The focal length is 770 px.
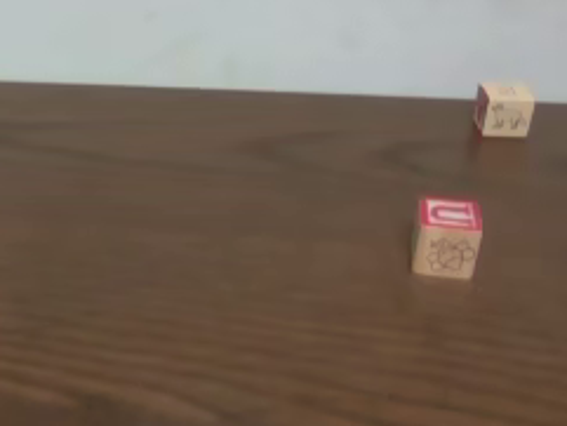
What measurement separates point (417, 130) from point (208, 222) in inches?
7.58

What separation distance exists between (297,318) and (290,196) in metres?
0.115

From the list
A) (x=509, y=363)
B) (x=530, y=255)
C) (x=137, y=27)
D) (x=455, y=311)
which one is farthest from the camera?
(x=137, y=27)

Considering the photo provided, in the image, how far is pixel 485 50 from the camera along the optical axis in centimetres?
59.8

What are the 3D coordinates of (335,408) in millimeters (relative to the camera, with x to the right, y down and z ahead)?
(20, 82, 332)

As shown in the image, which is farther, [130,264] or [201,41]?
[201,41]

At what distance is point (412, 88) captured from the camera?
0.613 meters

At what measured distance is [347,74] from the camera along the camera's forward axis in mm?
607

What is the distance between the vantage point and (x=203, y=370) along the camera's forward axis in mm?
343

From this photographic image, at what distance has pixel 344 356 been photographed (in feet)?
1.180

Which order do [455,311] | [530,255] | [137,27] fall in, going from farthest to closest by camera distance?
1. [137,27]
2. [530,255]
3. [455,311]

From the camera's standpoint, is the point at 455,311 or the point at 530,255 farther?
the point at 530,255

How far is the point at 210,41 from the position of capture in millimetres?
591

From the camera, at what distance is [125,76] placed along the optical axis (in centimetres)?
60.5

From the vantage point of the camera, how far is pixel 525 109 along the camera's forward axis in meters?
0.555

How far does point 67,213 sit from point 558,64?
0.378 metres

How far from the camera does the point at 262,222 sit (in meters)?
0.451

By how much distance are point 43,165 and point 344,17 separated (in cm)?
24.8

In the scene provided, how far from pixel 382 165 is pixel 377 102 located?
10.1 cm

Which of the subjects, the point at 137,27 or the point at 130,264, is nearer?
the point at 130,264

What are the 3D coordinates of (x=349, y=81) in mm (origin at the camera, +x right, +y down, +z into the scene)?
(47, -101, 609)

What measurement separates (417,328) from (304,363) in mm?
62

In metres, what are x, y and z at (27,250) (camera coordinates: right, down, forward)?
(-0.143, 0.021, 0.410)
